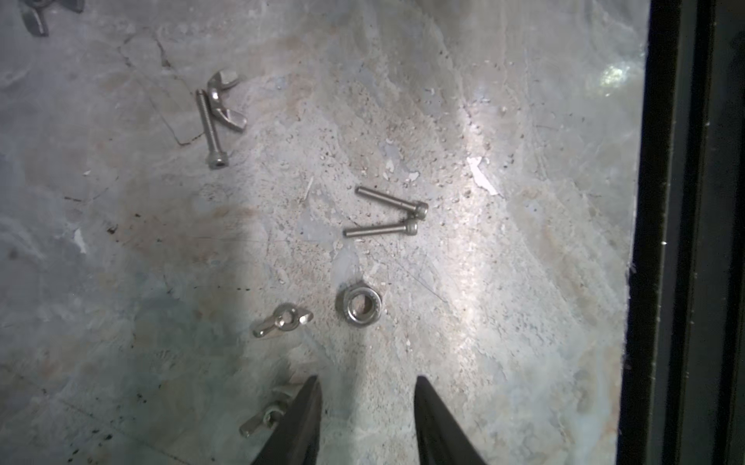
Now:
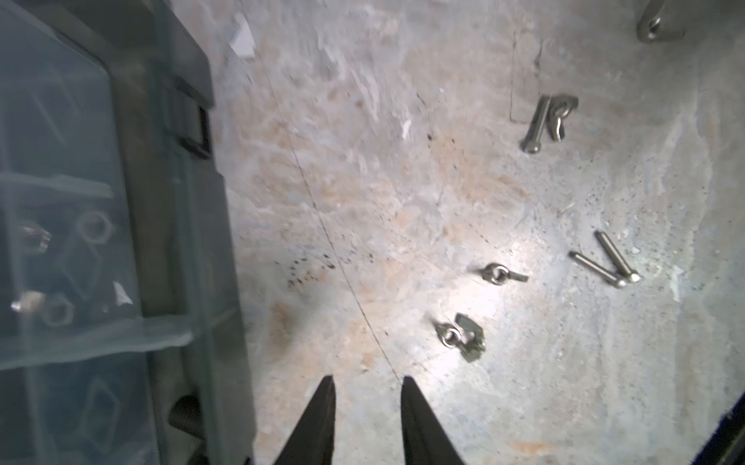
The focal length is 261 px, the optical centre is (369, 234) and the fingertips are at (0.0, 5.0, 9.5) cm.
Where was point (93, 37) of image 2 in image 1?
out of view
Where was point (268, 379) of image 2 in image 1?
out of view
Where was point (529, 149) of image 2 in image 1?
[215, 163]
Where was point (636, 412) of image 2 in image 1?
[531, 339]
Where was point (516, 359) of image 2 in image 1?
[365, 383]
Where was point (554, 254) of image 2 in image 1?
[328, 247]
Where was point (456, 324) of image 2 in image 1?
[277, 397]
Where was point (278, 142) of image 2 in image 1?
out of view
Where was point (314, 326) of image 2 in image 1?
out of view
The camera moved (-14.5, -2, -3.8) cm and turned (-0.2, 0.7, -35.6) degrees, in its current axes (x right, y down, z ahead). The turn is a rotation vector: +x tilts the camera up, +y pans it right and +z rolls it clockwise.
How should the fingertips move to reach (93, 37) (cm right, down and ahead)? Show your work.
Same point in image 1: out of view, so can't triangulate
Depth by eye ≈ 13.4 cm
Right of the camera ≈ -14.2 cm
Down from the camera ≈ -9.5 cm
Offset = (right, down, depth) - fingertips = (-14.2, -9.5, 13.4) - (0.0, 5.0, 9.5) = (-14.2, -14.5, 3.9) cm
Between the fingers? no
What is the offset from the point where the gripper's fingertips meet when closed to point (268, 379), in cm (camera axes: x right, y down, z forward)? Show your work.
Same point in image 1: out of view, so can't triangulate
Depth by eye ≈ 17.4 cm
Right of the camera ≈ -6.7 cm
Down from the camera ≈ 9.1 cm
Offset = (right, down, depth) - fingertips = (-6.7, 9.1, 17.4) - (0.0, 5.0, 9.5) = (-6.7, 4.1, 7.9) cm
Between the fingers? no
